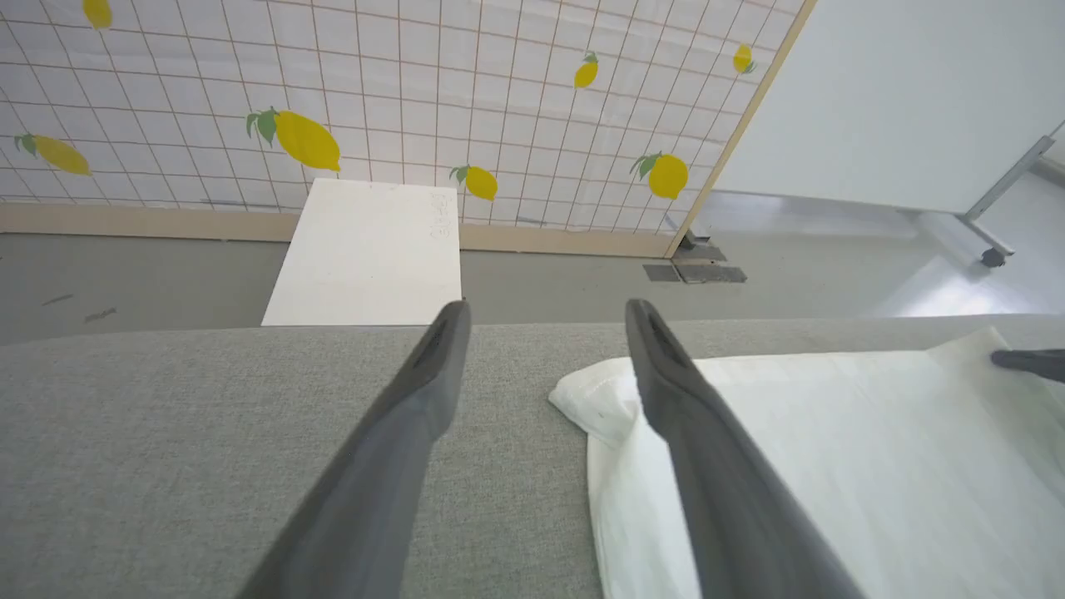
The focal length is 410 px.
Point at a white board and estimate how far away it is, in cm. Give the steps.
Position in the image: (366, 254)
Opposite edges: (287, 252), (459, 252)
Size in pixels = 459 - 287 = 172 px
True size ≈ 22.2 cm
Depth = focal length * true size / size in pixels = 410 * 22.2 / 172 = 52.9 cm
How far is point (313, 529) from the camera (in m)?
0.055
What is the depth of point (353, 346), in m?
0.222
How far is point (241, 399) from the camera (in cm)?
18.7
